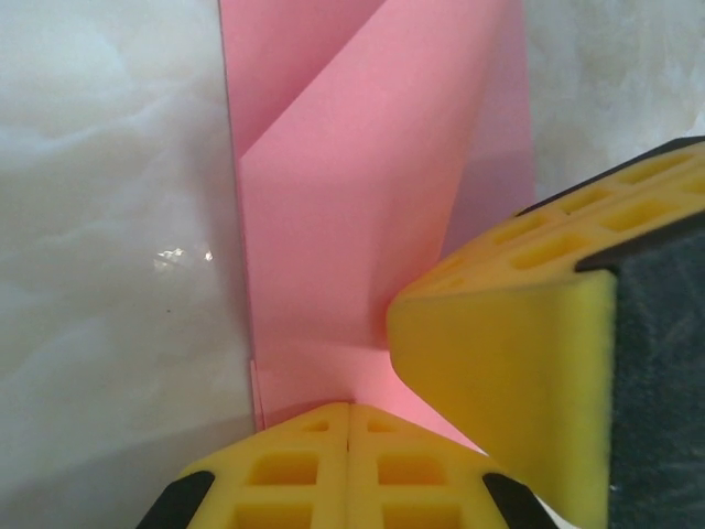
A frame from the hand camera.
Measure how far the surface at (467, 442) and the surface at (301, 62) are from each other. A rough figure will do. around 10 cm
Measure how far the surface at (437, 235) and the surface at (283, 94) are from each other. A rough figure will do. around 5 cm
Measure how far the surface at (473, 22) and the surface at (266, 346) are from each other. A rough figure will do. around 10 cm
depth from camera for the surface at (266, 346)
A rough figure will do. around 8 cm
